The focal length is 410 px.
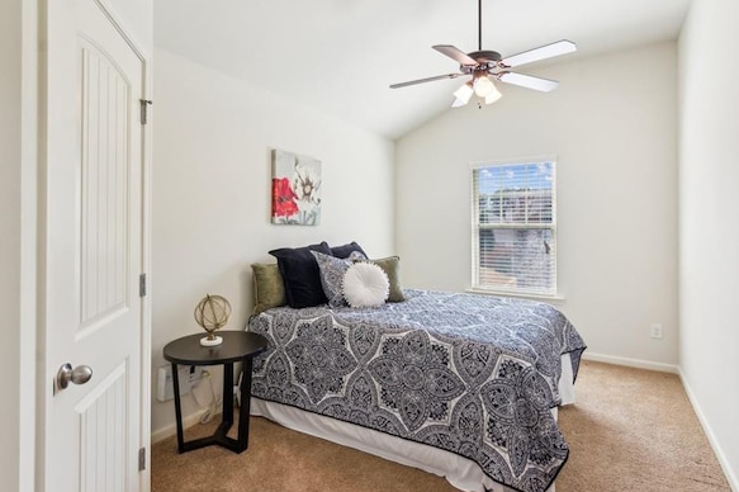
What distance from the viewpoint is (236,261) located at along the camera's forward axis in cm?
294

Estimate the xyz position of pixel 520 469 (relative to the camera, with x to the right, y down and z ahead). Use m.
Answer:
(0.66, 0.98, 1.84)

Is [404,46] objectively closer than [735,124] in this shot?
No

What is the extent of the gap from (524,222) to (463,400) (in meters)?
2.80

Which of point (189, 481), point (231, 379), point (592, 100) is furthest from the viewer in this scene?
point (592, 100)

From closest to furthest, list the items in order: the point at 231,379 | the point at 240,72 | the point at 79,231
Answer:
the point at 79,231
the point at 231,379
the point at 240,72

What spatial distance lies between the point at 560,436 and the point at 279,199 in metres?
2.43

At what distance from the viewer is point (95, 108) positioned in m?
1.24

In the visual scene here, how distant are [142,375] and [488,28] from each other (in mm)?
3409

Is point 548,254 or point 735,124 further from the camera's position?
point 548,254

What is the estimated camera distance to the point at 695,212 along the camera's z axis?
297 cm

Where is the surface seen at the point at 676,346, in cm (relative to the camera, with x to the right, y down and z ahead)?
(273, 89, 374)

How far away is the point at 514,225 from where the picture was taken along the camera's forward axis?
4.43 metres

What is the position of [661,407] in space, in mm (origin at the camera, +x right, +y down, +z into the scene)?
(2075, 1151, 2999)

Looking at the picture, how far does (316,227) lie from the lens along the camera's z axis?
3.73 meters

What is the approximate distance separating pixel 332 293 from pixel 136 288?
147cm

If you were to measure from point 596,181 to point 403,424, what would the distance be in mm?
3125

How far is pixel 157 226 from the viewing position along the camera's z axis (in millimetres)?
2384

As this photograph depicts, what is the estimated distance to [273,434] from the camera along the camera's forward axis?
2.50 meters

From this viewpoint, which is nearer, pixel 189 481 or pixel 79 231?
pixel 79 231

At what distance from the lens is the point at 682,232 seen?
11.4 feet

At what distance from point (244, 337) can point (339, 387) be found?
0.65 m

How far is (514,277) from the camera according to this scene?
4449 mm
